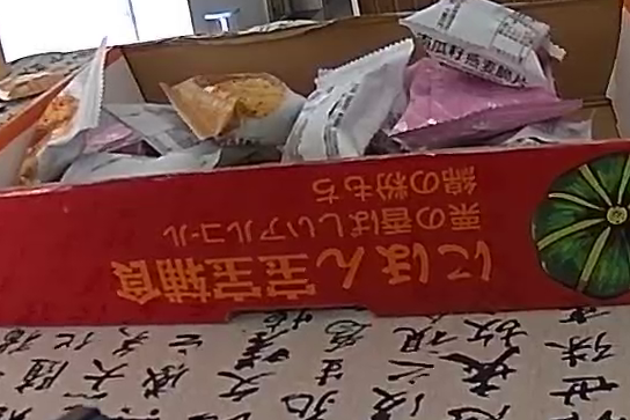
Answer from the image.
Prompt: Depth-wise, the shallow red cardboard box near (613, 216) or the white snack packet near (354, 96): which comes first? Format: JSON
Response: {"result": "shallow red cardboard box"}

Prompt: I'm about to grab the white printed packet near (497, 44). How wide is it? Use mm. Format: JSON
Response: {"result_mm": 30}

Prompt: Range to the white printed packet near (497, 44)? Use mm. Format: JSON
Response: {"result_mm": 332}

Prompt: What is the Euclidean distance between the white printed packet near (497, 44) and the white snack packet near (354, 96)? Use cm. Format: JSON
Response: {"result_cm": 6.3}

